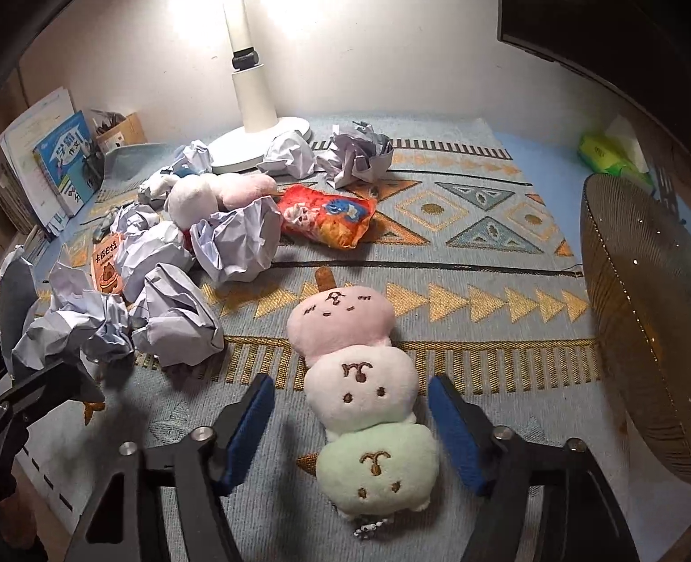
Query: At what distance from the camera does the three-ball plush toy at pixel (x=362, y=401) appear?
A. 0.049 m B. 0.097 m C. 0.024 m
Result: B
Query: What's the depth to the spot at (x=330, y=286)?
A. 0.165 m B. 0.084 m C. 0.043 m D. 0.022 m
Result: A
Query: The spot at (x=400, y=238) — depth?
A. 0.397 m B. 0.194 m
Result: B
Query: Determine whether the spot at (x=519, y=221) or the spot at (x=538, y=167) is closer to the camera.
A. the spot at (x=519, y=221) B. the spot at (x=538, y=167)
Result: A
